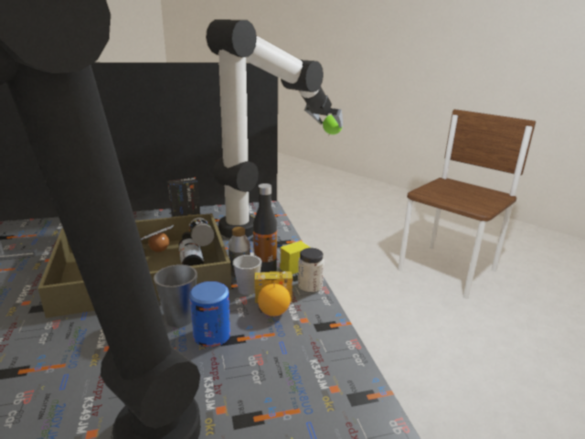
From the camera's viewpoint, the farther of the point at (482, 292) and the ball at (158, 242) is the point at (482, 292).
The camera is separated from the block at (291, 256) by 42.2 inches.
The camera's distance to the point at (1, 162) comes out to 53.1 inches.
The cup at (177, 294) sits 33.7 inches from the camera.
